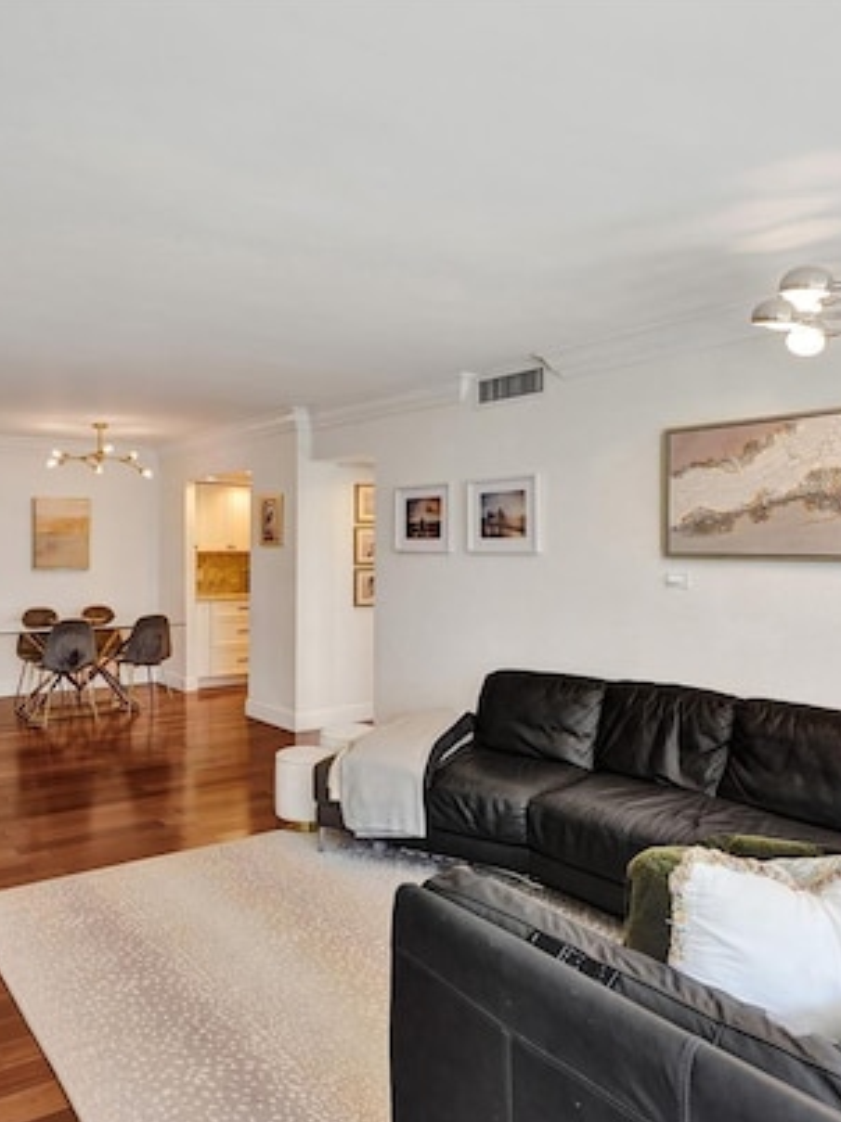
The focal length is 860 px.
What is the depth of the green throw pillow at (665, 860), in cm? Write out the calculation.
Endpoints: (625, 946), (786, 838)
Real size ≈ 36.2 cm
Size in pixels = √((786 − 625)² + (946 − 838)²) = 194 px
Distance = focal length × real size ÷ size in pixels = 860 × 36.2 ÷ 194 = 160.5 cm
